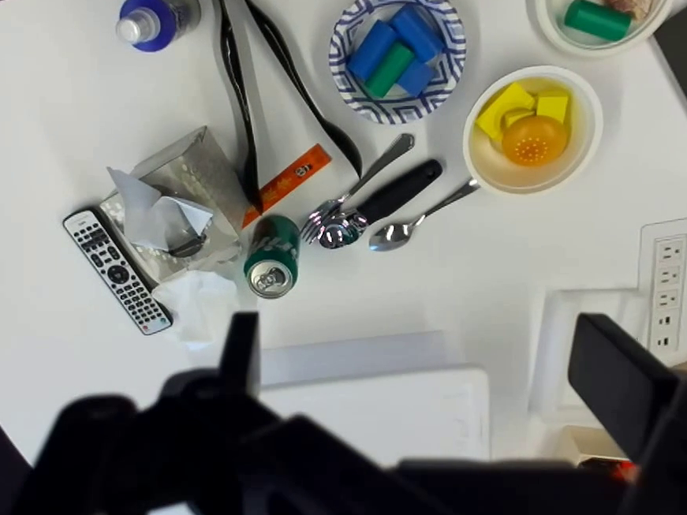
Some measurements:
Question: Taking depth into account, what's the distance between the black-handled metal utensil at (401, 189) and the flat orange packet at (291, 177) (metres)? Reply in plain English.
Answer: The Euclidean distance from the black-handled metal utensil at (401, 189) to the flat orange packet at (291, 177) measures 0.143 metres.

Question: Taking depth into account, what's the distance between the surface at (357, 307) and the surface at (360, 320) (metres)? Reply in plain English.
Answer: The Euclidean distance from the surface at (357, 307) to the surface at (360, 320) measures 0.023 metres.

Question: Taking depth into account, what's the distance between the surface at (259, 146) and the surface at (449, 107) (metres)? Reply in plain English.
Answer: The Euclidean distance from the surface at (259, 146) to the surface at (449, 107) measures 0.240 metres.

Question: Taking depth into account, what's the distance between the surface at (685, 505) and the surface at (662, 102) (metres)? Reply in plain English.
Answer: The Euclidean distance from the surface at (685, 505) to the surface at (662, 102) measures 0.759 metres.

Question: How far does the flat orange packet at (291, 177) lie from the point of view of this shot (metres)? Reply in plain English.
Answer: The distance from the camera to the flat orange packet at (291, 177) is 0.752 metres.

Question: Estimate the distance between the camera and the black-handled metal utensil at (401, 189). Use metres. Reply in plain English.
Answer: From the lens, the black-handled metal utensil at (401, 189) is about 0.746 metres away.

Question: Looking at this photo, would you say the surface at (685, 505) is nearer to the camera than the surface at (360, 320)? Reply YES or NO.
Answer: YES

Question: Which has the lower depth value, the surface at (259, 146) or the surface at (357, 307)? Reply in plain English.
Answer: Of the surface at (259, 146) and the surface at (357, 307), the shallower in depth is the surface at (259, 146).

